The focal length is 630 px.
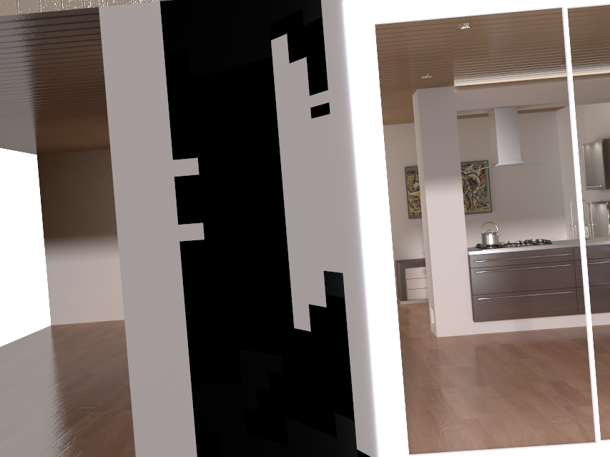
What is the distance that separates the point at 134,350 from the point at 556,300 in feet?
16.0

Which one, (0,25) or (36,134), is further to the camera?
(36,134)

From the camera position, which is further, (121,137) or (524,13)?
(524,13)

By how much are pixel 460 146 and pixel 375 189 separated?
21.9 ft

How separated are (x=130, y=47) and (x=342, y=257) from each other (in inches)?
64.7

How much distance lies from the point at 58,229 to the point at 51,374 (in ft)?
12.8

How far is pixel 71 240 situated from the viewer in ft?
32.8

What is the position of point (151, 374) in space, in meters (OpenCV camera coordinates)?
(-0.85, 0.81, 3.53)

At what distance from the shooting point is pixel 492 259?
6.76 metres

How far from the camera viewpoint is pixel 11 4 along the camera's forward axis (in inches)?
138

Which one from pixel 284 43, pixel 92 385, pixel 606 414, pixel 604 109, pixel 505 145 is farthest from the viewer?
pixel 604 109

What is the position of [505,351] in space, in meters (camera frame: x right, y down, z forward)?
(1.90, 1.17, 6.05)

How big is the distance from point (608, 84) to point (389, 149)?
361cm

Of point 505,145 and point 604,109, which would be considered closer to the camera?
point 505,145

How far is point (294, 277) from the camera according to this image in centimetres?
349

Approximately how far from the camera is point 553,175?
9722mm

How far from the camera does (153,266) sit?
3512 millimetres

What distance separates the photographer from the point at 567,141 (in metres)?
9.37

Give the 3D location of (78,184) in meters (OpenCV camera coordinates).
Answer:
(-3.57, -0.70, 9.97)

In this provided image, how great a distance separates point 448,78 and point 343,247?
354 cm

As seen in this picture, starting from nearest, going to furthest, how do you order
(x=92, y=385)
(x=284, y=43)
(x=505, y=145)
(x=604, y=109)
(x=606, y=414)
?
(x=284, y=43) → (x=606, y=414) → (x=92, y=385) → (x=505, y=145) → (x=604, y=109)

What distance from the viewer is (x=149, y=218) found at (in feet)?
11.5

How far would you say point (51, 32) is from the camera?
3860 millimetres
